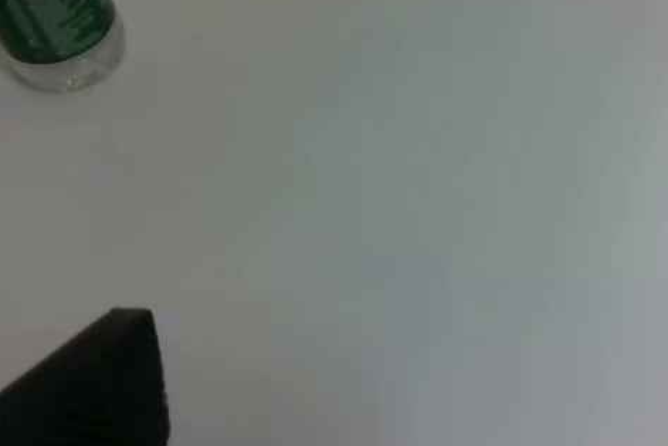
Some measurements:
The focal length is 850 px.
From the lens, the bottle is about 35.3 cm away.
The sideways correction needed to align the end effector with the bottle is 16.3 cm left.
